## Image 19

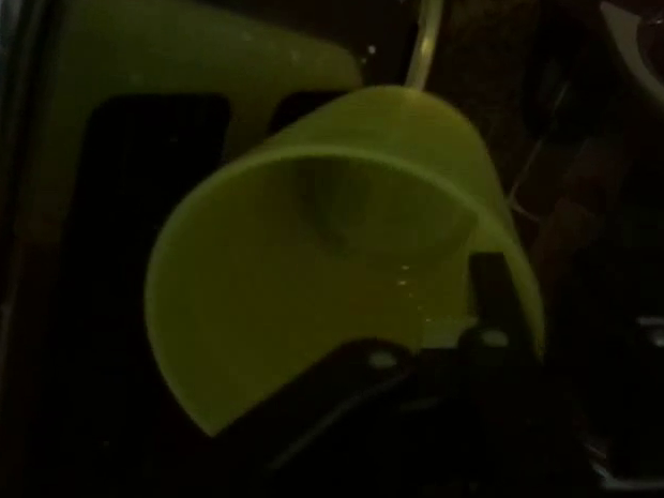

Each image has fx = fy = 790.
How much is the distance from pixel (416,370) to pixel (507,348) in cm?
1.5 centimetres
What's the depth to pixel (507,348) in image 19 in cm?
12.3 centimetres
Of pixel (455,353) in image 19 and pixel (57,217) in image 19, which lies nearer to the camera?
Pixel (455,353) in image 19
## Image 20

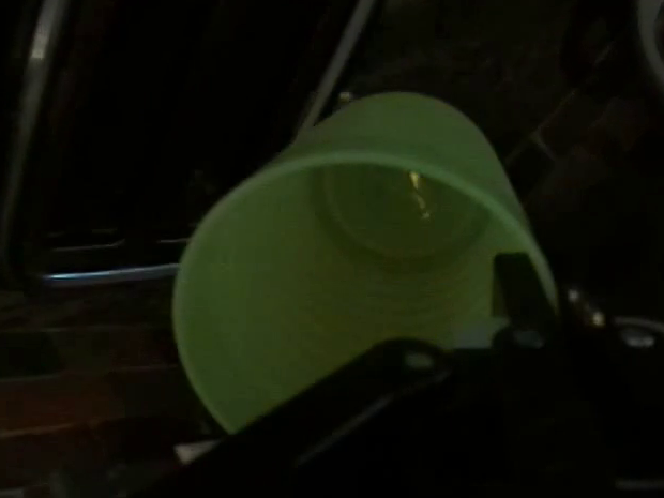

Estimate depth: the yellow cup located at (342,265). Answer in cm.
23.0 centimetres
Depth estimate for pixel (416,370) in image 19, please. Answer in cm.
12.1 centimetres
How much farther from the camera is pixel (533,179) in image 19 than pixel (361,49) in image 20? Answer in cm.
43.3 centimetres
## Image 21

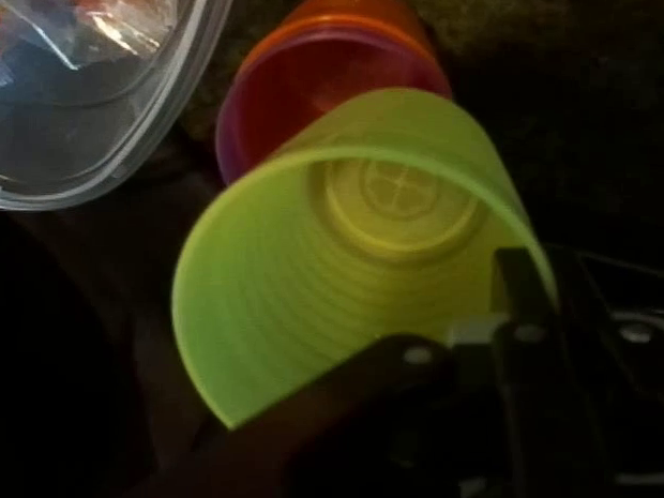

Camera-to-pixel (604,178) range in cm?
35.6 centimetres
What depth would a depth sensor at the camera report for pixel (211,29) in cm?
25.0 centimetres
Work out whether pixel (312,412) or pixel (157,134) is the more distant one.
Pixel (157,134)
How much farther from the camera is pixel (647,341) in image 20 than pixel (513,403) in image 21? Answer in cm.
2.3 centimetres
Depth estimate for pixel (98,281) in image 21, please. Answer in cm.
37.8 centimetres
